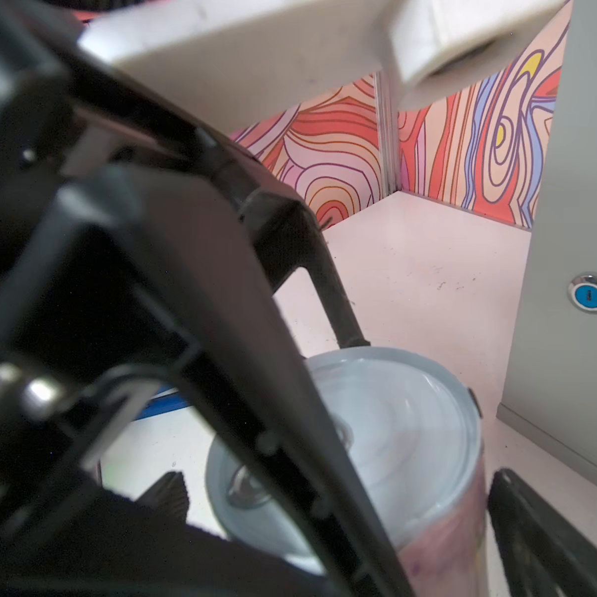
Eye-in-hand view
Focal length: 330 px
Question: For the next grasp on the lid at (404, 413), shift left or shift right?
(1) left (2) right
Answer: 2

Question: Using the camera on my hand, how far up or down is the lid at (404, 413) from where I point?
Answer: up by 1.7 centimeters

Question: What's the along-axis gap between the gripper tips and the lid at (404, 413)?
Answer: 0.9 centimeters

